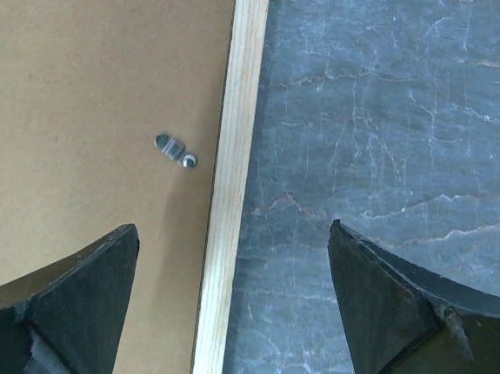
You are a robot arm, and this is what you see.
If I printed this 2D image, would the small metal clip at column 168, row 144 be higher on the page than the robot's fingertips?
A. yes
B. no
A
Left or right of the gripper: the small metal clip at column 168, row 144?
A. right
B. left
B
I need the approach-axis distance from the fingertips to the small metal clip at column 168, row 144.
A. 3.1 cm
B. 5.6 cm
B
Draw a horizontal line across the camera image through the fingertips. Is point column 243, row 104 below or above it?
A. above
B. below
A
